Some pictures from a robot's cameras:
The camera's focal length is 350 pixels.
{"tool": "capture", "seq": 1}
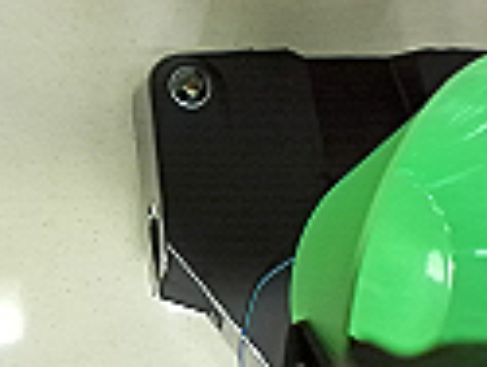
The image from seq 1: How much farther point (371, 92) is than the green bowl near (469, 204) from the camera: 39.3 cm.
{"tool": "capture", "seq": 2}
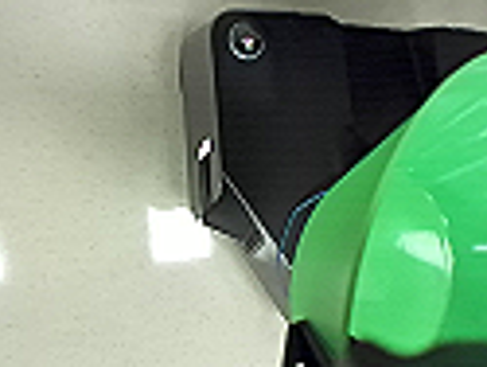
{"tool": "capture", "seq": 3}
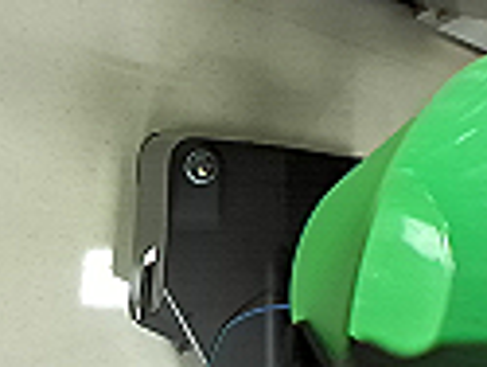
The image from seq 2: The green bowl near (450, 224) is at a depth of 19.2 cm.
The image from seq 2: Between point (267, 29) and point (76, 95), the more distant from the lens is point (76, 95).
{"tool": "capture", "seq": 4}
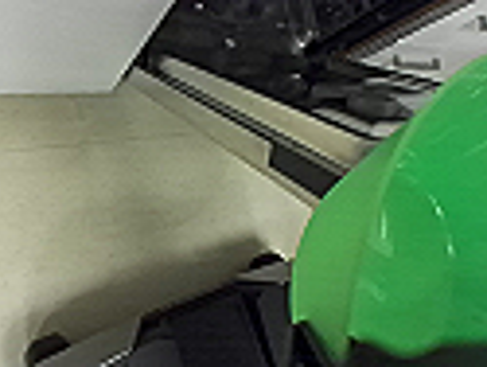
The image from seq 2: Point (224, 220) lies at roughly 56.4 cm from the camera.
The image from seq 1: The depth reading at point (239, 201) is 44.5 cm.
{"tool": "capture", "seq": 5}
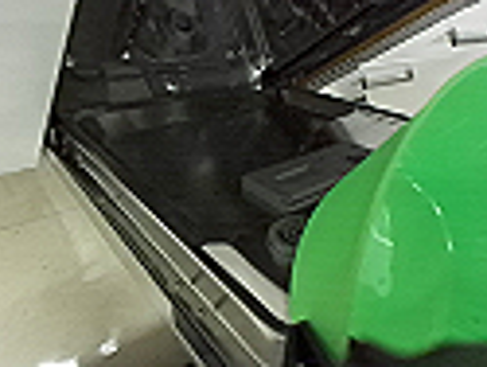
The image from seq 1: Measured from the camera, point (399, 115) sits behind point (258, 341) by 17.2 cm.
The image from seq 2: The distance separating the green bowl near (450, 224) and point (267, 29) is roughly 45.2 cm.
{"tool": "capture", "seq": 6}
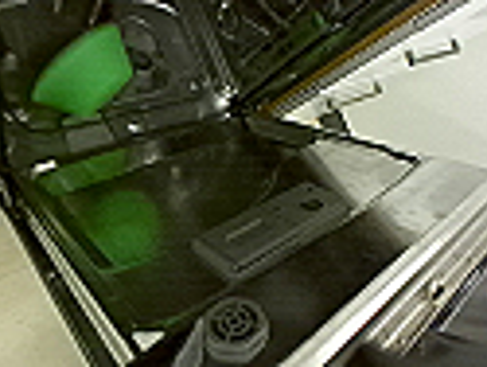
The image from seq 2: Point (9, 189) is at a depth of 72.8 cm.
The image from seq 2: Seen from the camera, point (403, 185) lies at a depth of 19.0 cm.
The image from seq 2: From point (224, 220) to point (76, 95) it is 44.8 cm.
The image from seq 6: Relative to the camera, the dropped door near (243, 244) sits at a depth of 39.7 cm.
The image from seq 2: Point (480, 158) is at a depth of 18.0 cm.
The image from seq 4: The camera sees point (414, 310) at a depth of 18.6 cm.
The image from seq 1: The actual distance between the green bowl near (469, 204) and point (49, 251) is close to 71.3 cm.
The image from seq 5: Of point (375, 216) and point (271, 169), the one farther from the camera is point (271, 169).
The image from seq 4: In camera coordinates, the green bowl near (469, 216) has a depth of 18.9 cm.
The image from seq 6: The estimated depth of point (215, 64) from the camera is 89.7 cm.
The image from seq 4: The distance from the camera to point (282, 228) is 119.7 cm.
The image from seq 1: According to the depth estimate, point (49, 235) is 68.7 cm from the camera.
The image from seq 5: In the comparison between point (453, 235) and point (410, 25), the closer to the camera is point (453, 235).
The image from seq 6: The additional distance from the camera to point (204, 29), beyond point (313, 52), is 15.2 cm.
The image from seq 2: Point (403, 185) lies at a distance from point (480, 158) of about 4.0 cm.
